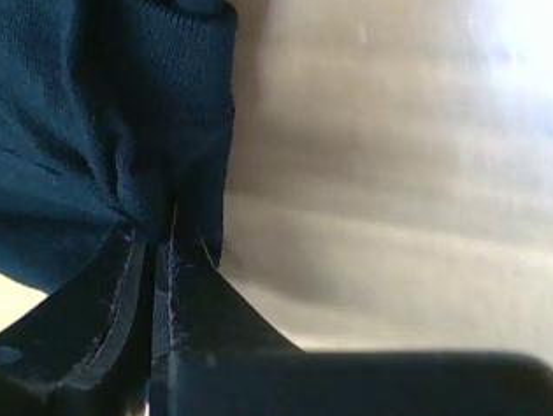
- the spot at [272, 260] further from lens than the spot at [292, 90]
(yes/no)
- yes
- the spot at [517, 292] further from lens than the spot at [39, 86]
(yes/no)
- yes
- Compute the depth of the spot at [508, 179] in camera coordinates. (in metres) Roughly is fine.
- 0.14 m
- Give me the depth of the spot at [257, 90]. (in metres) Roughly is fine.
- 0.14 m
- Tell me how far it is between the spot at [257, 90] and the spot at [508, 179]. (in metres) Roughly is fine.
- 0.05 m
